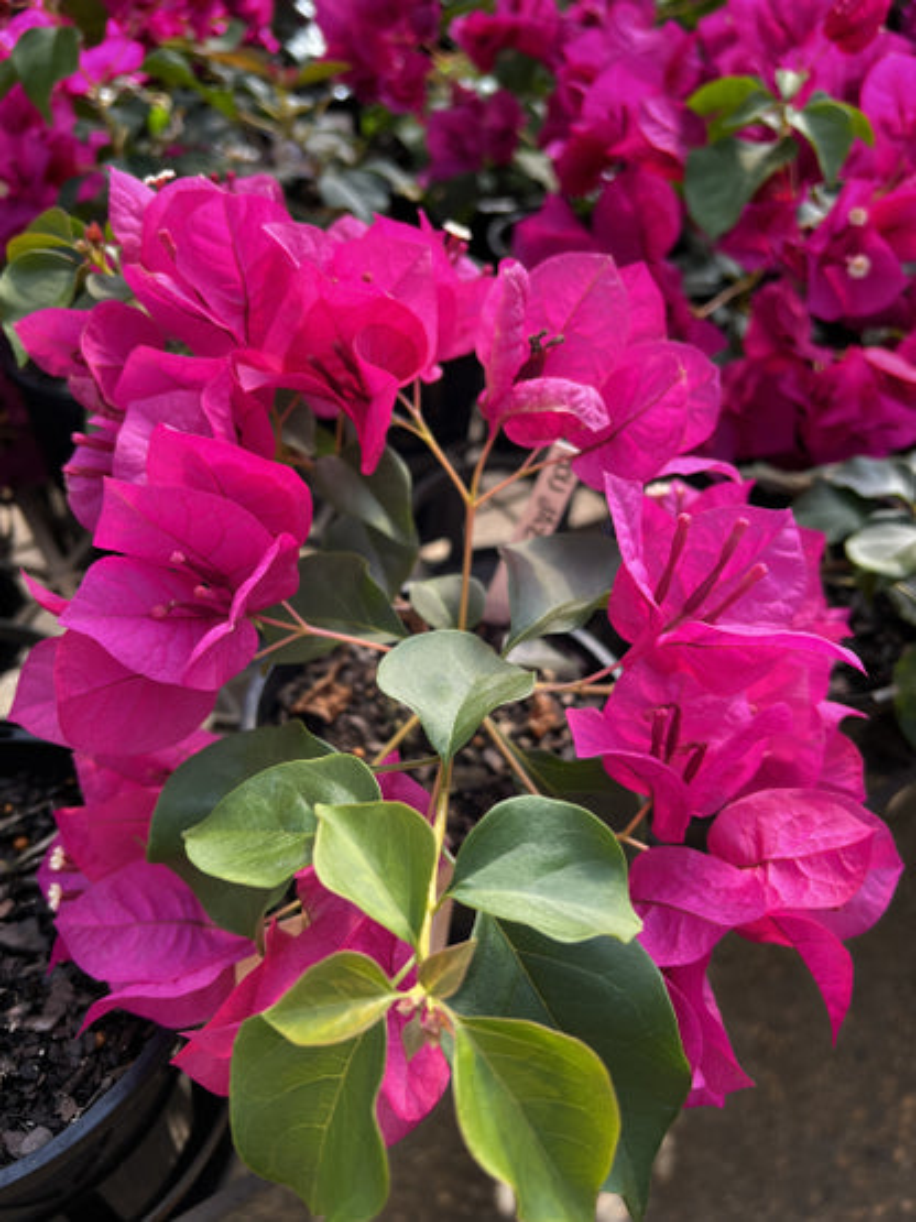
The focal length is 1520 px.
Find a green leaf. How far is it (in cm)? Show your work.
Pixel: (205, 798)
Edges: (199, 899), (249, 732)
Span in the image = √((249 - 199)² + (899 - 732)²) = 174 px
True span ≈ 4.7 cm
Depth = focal length × true span / span in the image = 1520 × 4.7 / 174 = 41.1 cm
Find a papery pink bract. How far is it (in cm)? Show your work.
Pixel: (287, 969)
Edges: (258, 965), (445, 1086)
Span in the image = √((445 - 258)² + (1086 - 965)²) = 223 px
True span ≈ 5.6 cm
Depth = focal length × true span / span in the image = 1520 × 5.6 / 223 = 38.2 cm
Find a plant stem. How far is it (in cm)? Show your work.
Pixel: (439, 835)
Edges: (421, 961), (445, 760)
Span in the image = √((445 - 421)² + (961 - 760)²) = 202 px
True span ≈ 5.3 cm
Depth = focal length × true span / span in the image = 1520 × 5.3 / 202 = 39.9 cm
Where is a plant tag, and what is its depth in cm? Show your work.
Pixel: (536, 522)
Edges: (487, 622), (571, 448)
Span in the image = √((571 - 487)² + (622 - 448)²) = 193 px
True span ≈ 7.0 cm
Depth = focal length × true span / span in the image = 1520 × 7.0 / 193 = 55.1 cm
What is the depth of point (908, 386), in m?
0.588
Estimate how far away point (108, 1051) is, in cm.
48.9
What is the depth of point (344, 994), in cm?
33.0
